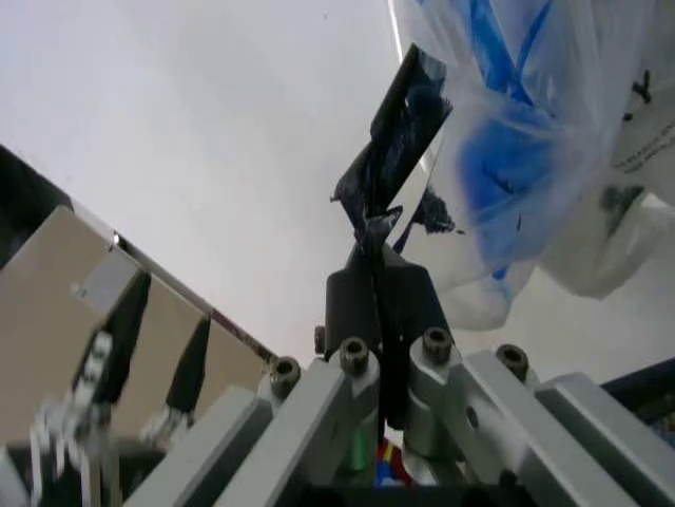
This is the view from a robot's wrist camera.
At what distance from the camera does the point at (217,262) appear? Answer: 725 mm
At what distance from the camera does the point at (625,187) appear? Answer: 306 mm
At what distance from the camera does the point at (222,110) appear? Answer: 480 mm
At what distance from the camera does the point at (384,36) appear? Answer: 339 mm
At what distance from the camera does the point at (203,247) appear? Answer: 714 mm
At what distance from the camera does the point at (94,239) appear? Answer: 2157 mm
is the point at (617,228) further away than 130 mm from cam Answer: yes
